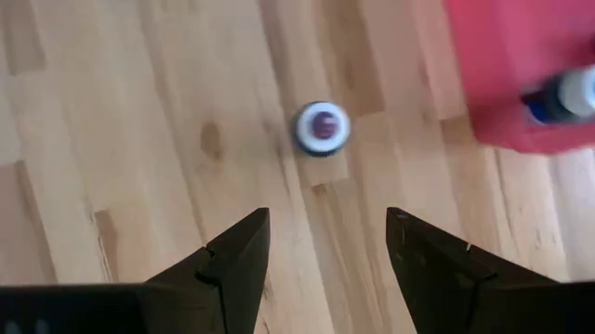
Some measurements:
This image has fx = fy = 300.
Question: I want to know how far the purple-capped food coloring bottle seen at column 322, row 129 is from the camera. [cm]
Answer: 16.3

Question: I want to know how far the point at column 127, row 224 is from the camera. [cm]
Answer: 25.8

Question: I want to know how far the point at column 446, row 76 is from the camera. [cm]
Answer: 26.6

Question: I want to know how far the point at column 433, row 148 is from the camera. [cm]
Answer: 26.8

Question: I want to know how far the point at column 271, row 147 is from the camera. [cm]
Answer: 26.1

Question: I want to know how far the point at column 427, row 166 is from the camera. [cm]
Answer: 26.8

